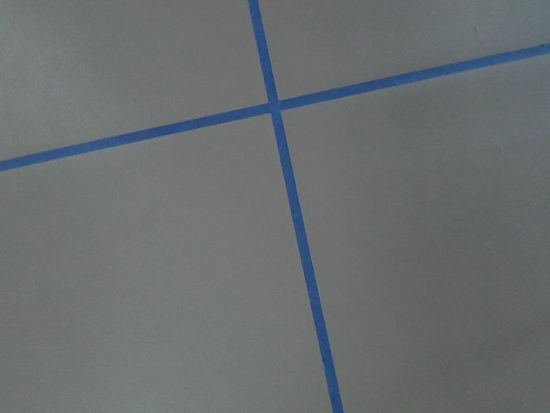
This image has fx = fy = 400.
1. The point at 375,379 — depth in inches?
It's about 15.1in away.
2. Range to the point at 383,91 in inches?
About 15.2in from the camera.
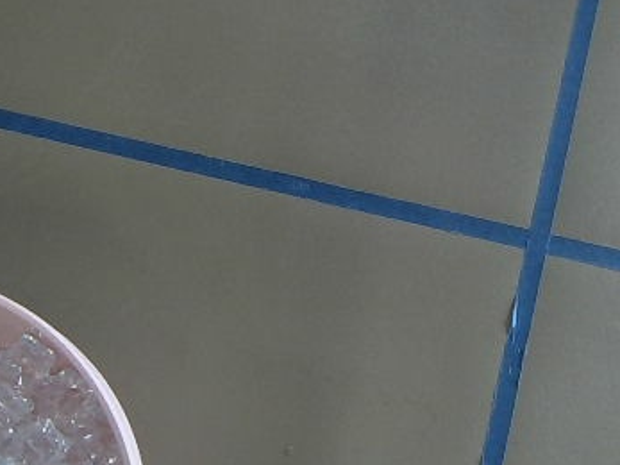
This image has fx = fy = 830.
3. The point at 258,319 — depth in inches?
It's about 16.0in away.
4. Range to the point at 288,387 in inches?
About 15.8in from the camera.
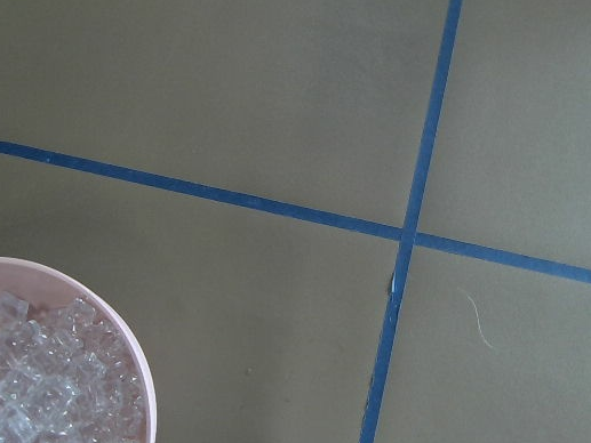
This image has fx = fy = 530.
5. The point at 535,43 — depth in inches?
It's about 16.8in away.
6. Range to the point at 290,64 in inches?
About 16.8in from the camera.
